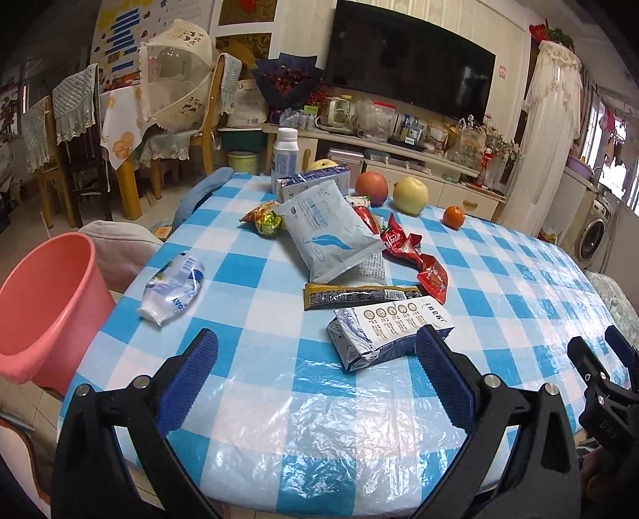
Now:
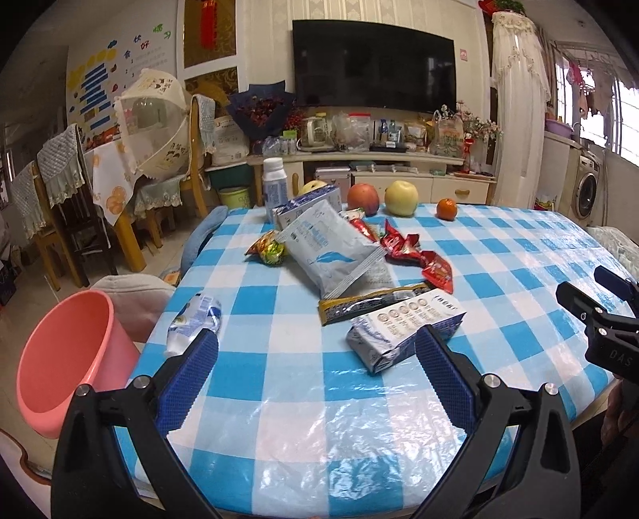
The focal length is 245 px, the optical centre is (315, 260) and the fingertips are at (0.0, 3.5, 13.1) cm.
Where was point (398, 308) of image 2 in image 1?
[386, 308]
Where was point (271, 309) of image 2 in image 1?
[255, 282]
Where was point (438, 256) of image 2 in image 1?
[437, 262]
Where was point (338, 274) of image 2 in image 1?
[331, 259]
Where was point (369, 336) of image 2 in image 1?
[351, 332]
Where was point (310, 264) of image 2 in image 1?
[305, 243]
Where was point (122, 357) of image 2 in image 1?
[96, 306]
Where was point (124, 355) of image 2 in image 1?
[98, 304]
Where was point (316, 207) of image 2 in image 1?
[323, 186]
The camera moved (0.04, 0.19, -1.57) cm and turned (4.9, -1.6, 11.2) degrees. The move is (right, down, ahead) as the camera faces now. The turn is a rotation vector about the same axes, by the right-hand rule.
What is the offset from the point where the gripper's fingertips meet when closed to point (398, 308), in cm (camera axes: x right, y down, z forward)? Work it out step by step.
Match in image 1: (386, 308)
Lens distortion: small
With the camera's turn undone = (386, 308) rotated by (-4.9, 1.6, -11.2) degrees = (405, 315)
Shift in x = 405 - 398 = 7 px, too small to triangulate
Depth by eye ≈ 25.1 cm
Right of the camera ≈ 9.0 cm
Down from the camera ≈ 5.1 cm
Offset = (right, down, depth) - fingertips = (9.0, 5.1, 25.1) - (0.0, 3.5, 13.1) = (9.0, 1.6, 12.0) cm
If I closed now, would that point be between the fingertips? no
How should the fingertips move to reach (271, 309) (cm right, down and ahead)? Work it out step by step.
Match in image 1: (255, 282)
Lens distortion: small
With the camera's turn undone = (255, 282) rotated by (-4.9, 1.6, -11.2) degrees = (269, 314)
Shift in y = 314 - 309 = 5 px, too small to triangulate
Depth by eye ≈ 29.4 cm
Right of the camera ≈ -5.4 cm
Down from the camera ≈ 6.0 cm
Offset = (right, down, depth) - fingertips = (-5.4, 6.0, 29.4) - (0.0, 3.5, 13.1) = (-5.4, 2.5, 16.3) cm
If I closed now, would that point be between the fingertips? no
